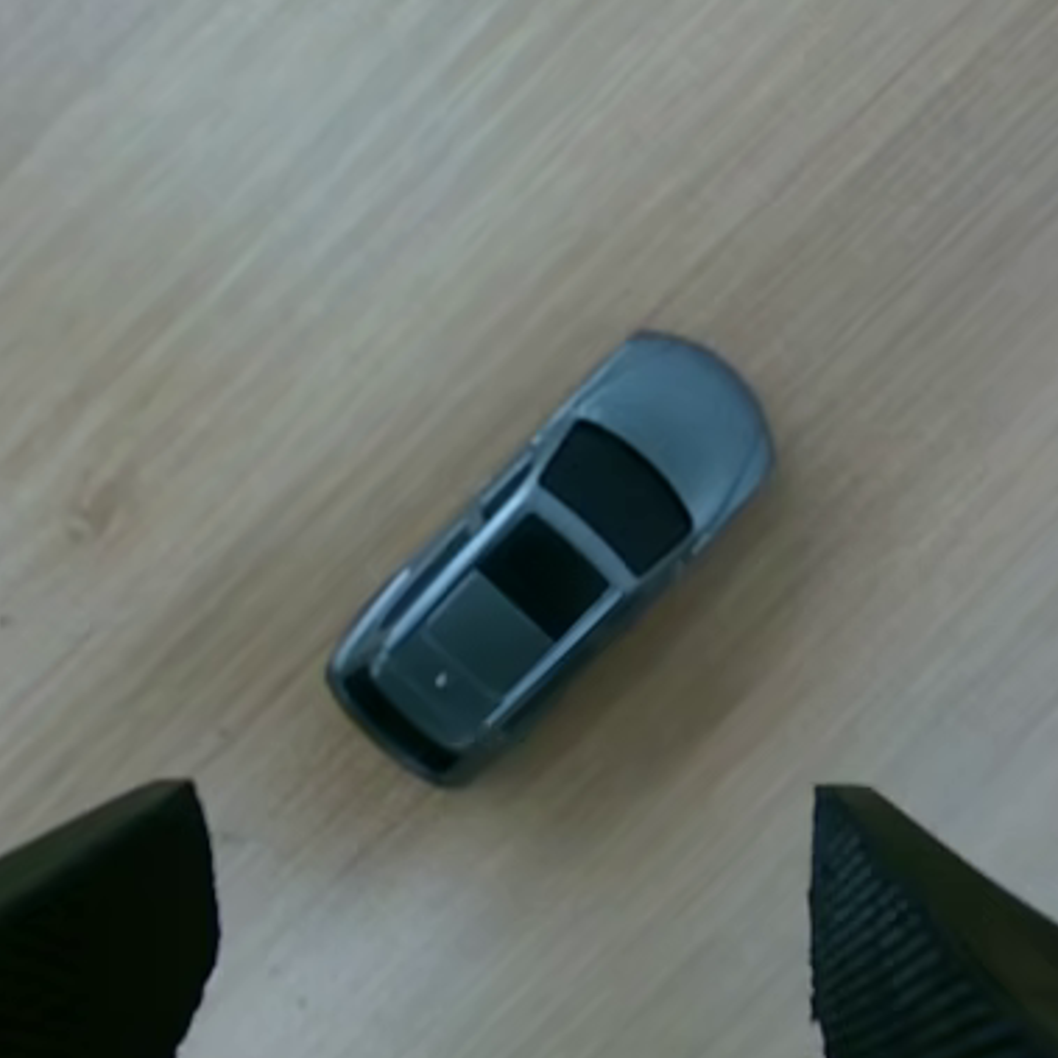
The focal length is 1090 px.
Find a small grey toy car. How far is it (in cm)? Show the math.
Location: (551, 554)
Endpoints: (376, 739), (733, 373)
Apparent size = √((733 - 376)² + (739 - 373)²) = 511 px
Actual size ≈ 6.4 cm
Depth = focal length · actual size / apparent size = 1090 · 6.4 / 511 = 13.7 cm
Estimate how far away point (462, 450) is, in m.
0.152
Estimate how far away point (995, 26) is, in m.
0.155
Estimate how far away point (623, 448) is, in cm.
13.5
